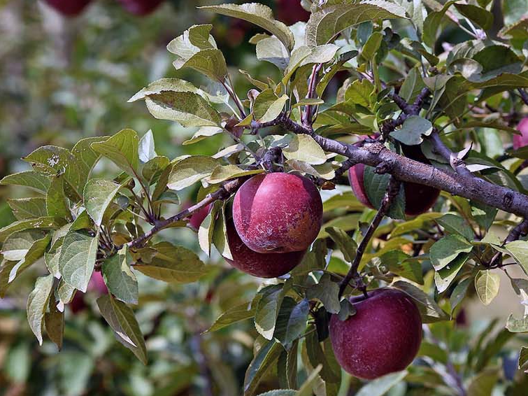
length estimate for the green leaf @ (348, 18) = 3.1 inches
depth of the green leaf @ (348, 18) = 38.2 inches
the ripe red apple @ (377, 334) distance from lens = 39.8 inches
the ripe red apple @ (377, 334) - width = 3.0 inches
